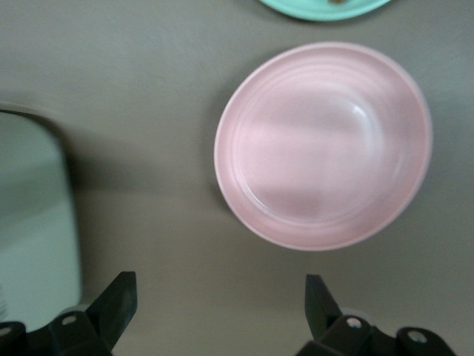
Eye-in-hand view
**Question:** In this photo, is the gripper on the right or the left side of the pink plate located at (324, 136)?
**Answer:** left

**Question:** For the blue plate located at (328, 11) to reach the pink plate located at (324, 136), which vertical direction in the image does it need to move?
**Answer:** down

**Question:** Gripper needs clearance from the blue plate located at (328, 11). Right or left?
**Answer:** left

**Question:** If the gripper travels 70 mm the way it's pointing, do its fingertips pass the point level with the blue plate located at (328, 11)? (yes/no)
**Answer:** no

